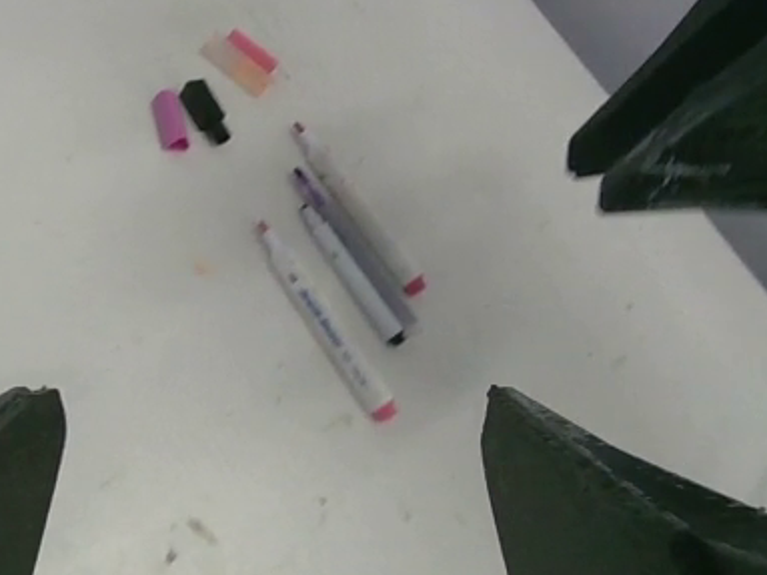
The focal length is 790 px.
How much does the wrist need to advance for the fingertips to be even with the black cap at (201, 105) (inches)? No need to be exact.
10 inches.

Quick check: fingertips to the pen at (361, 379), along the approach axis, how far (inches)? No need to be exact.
5 inches forward.

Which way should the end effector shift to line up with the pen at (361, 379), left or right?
Pretty sure it's right.

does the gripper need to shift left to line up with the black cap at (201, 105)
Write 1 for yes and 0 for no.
1

